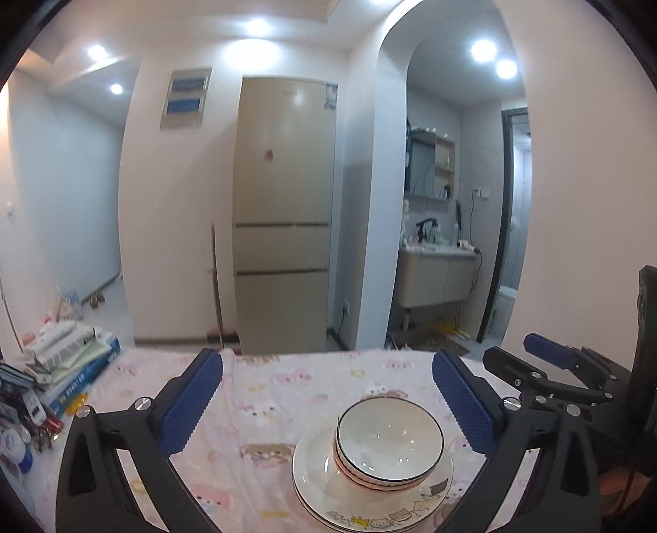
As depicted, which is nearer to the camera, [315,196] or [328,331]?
[315,196]

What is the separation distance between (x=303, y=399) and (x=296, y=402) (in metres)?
0.017

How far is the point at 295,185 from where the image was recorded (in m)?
1.191

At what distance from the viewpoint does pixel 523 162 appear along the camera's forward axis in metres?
1.957

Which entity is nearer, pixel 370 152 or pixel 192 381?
pixel 192 381

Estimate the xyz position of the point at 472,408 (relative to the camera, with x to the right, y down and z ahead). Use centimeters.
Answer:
(5.0, 4.5, 6.8)

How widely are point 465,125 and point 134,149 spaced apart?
9.327 feet

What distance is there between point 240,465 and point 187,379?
0.985ft

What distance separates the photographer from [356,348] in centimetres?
168.9

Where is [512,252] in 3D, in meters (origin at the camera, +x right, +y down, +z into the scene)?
(2.330, -0.304, 2.574)

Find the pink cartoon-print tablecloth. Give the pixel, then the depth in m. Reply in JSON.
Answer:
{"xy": [288, 381], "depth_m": 0.472}

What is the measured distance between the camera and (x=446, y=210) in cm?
210.3

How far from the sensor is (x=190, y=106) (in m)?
1.255

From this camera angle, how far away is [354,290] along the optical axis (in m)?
1.664

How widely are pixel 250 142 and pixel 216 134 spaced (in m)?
0.584

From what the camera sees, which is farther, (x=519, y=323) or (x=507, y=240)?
(x=507, y=240)

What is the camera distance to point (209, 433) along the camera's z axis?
1.015 feet

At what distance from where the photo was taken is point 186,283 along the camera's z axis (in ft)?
5.191
